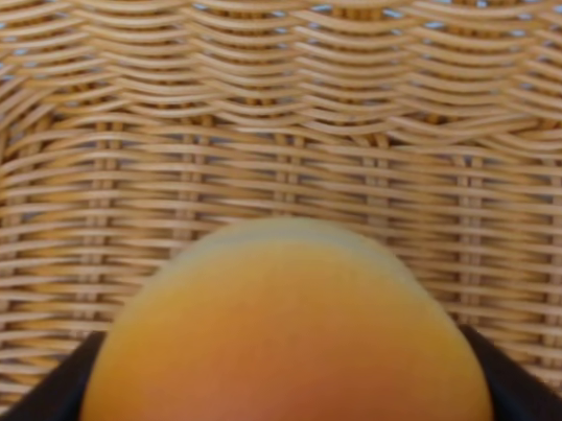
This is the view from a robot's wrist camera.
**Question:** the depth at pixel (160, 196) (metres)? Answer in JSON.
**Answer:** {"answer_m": 0.182}

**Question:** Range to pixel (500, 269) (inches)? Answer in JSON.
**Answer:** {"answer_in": 7.0}

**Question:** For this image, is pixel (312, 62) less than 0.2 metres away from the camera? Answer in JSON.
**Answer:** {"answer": true}

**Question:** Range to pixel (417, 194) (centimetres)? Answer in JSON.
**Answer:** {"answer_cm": 17.9}

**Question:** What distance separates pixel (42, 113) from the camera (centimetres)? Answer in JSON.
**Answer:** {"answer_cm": 18.0}

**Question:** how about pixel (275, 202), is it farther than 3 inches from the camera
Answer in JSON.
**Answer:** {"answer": true}

